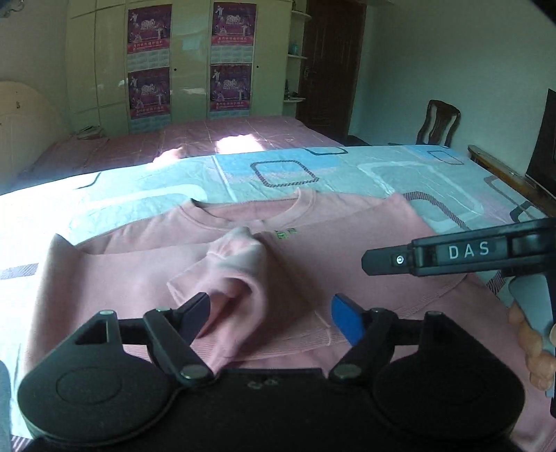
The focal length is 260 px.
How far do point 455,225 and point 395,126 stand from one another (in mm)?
2867

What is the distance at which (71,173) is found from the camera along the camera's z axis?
1.076 meters

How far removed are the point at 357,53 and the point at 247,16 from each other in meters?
1.712

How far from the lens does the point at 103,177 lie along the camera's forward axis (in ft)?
1.411

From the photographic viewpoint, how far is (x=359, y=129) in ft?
10.860

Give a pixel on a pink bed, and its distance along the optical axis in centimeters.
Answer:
[209, 139], 134.6 centimeters

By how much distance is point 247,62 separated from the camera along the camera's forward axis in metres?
2.041

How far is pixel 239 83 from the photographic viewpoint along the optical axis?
2143 millimetres

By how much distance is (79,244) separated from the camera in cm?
27.0

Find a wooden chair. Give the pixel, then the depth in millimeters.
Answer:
(438, 122), 1979 millimeters

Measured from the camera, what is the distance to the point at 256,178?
447mm

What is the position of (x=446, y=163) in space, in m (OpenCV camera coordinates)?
(0.518, -0.217, 0.623)

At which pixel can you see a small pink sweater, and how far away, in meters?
(348, 243), 0.316 meters

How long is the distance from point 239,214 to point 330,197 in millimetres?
152

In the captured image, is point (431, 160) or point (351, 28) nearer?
point (431, 160)

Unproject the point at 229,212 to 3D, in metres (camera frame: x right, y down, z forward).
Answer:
(-0.058, -0.032, 0.344)

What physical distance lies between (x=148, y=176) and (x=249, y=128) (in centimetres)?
131.4

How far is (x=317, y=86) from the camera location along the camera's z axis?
2841 mm
